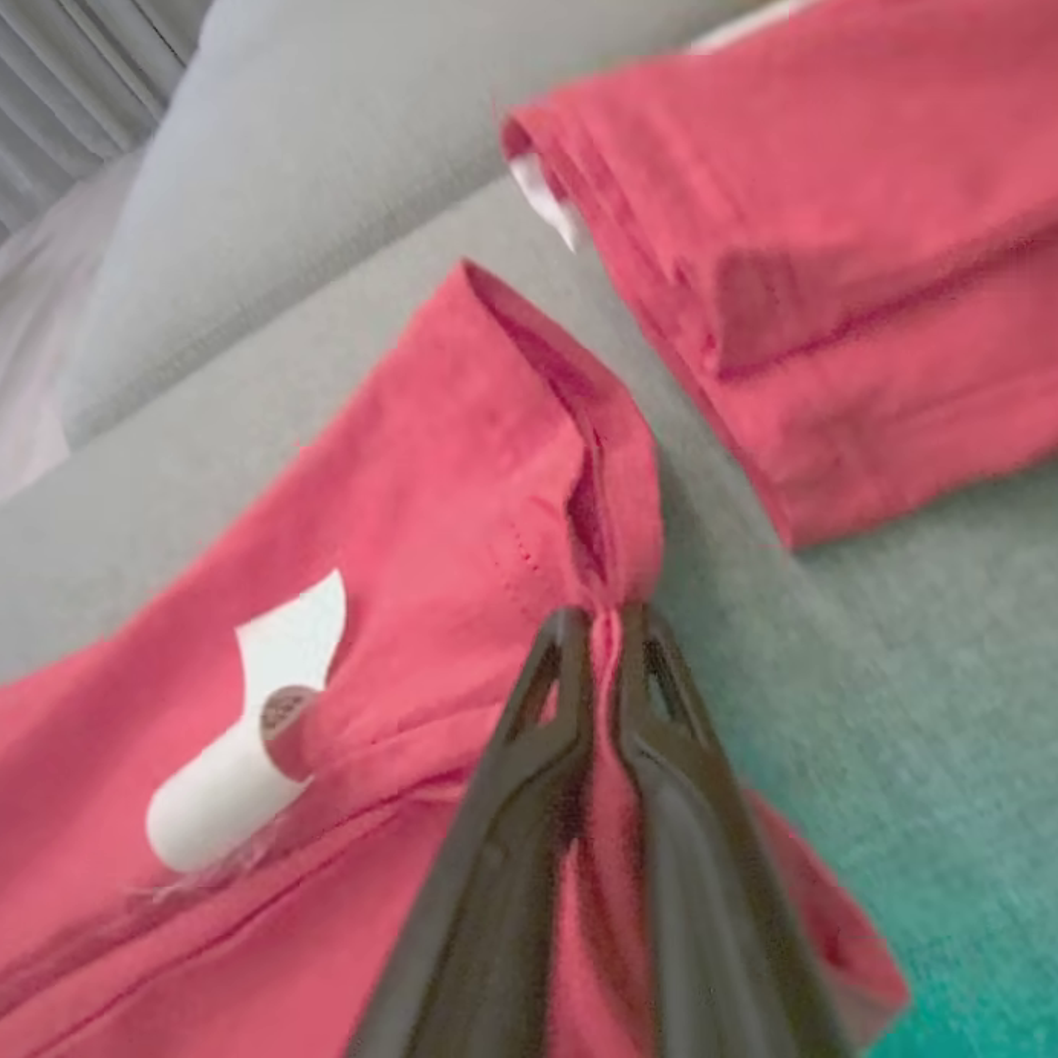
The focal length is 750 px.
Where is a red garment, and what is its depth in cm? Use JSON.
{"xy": [72, 815], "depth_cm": 14.0}
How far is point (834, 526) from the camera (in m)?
0.128
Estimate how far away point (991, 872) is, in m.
0.099
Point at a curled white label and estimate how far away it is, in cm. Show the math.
Position in the image: (240, 751)
Endpoints: (187, 874), (340, 574)
Size in pixels = √((340 − 187)² + (874 − 574)²) = 337 px
Physical size ≈ 5.4 cm
Distance = focal length × physical size ÷ size in pixels = 750 × 5.4 ÷ 337 = 12.0 cm
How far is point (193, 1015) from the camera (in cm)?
11.8
